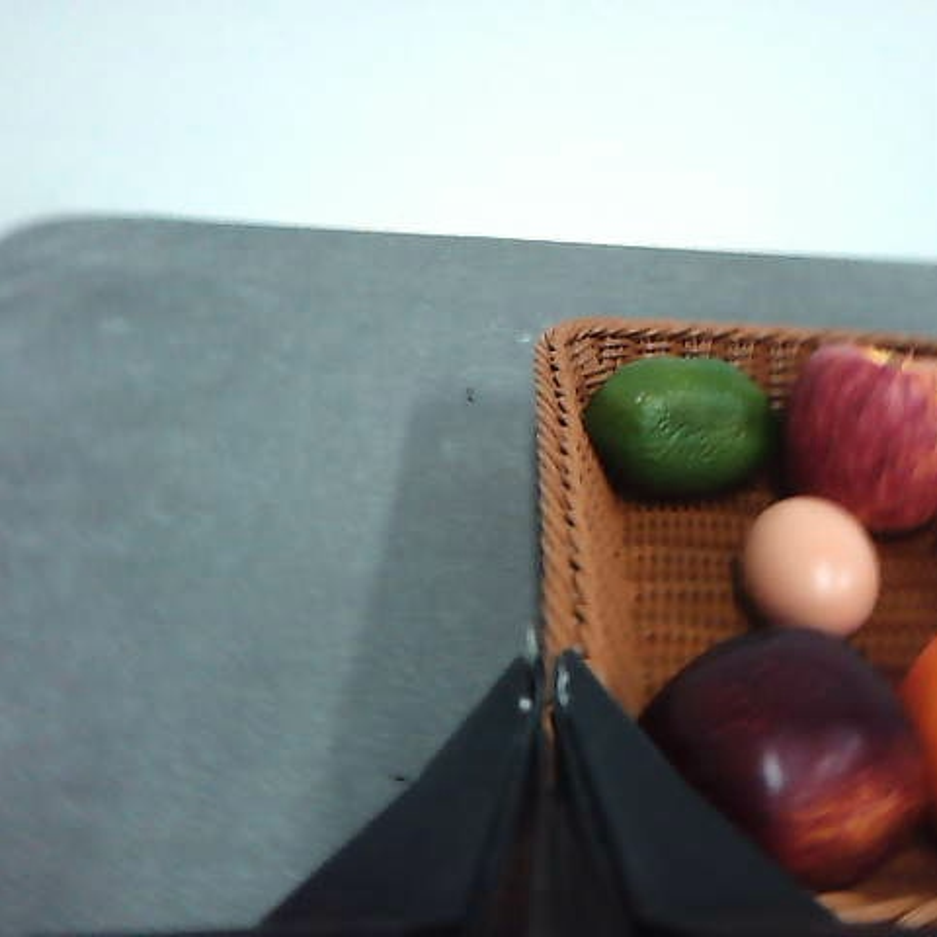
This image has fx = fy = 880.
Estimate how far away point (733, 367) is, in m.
0.37
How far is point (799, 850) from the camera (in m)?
0.19
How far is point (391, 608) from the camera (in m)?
0.32
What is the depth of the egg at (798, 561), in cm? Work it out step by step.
Real size ≈ 4.7 cm
Edges: (740, 550), (882, 577)
Size in the image = √((882 - 740)² + (577 - 550)²) = 145 px
Distance from the camera = focal length × real size / size in the image = 880 × 4.7 / 145 = 28.5 cm
